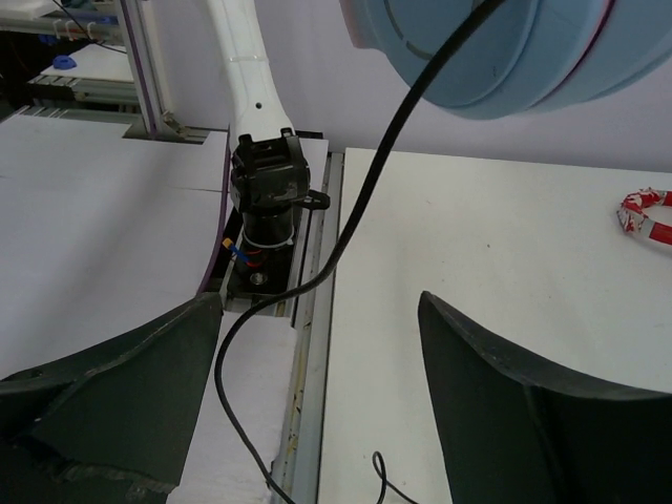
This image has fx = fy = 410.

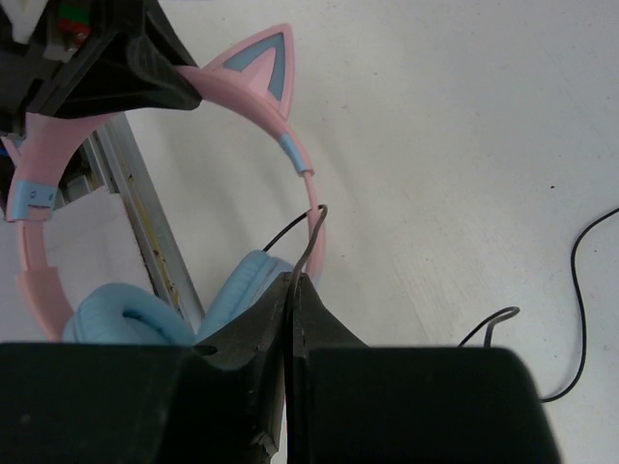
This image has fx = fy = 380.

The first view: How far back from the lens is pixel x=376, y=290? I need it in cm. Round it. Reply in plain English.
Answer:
From where the picture was taken, pixel x=376, y=290 is about 50 cm away.
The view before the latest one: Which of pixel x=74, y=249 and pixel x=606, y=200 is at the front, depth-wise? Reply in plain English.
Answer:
In the depth comparison of pixel x=74, y=249 and pixel x=606, y=200, the closer one is pixel x=74, y=249.
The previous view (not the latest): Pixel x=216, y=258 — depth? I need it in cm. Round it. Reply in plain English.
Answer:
The distance between the lens and pixel x=216, y=258 is 52 cm.
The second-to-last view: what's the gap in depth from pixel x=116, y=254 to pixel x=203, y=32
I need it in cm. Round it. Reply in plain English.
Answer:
The extra depth of pixel x=203, y=32 over pixel x=116, y=254 is 14 cm.
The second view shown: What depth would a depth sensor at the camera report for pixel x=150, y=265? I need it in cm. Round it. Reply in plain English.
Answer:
The camera is separated from pixel x=150, y=265 by 36 cm.
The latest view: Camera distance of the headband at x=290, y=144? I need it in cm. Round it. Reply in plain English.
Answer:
The headband at x=290, y=144 appears at a camera distance of 20 cm.
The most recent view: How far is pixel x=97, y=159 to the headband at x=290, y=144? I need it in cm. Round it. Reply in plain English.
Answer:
As the crow flies, pixel x=97, y=159 to the headband at x=290, y=144 is 29 cm.
